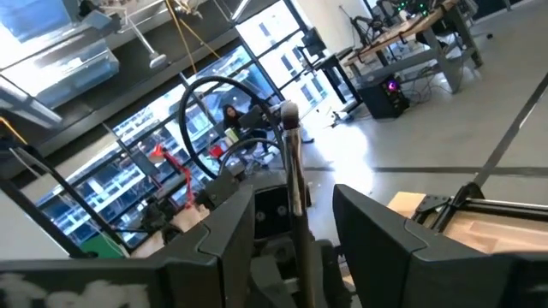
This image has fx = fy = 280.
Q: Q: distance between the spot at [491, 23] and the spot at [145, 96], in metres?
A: 5.24 m
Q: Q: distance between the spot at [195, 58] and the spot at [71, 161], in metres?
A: 2.32 m
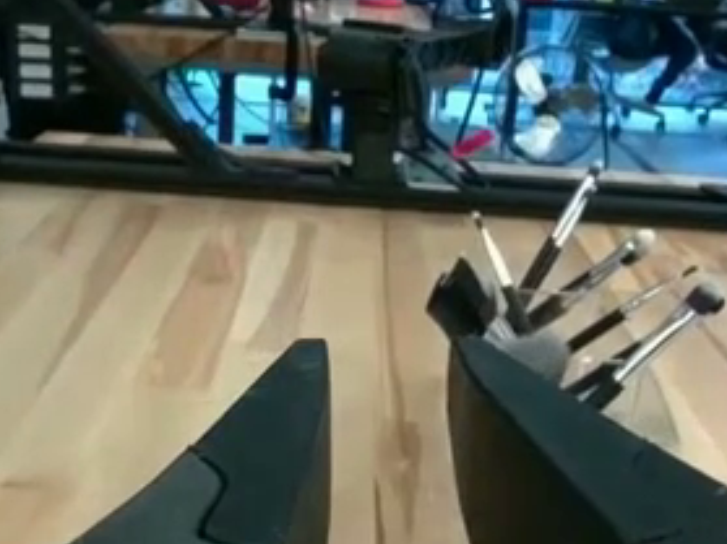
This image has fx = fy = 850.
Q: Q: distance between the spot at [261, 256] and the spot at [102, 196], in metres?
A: 0.19 m
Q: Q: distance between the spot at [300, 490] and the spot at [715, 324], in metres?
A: 0.57 m
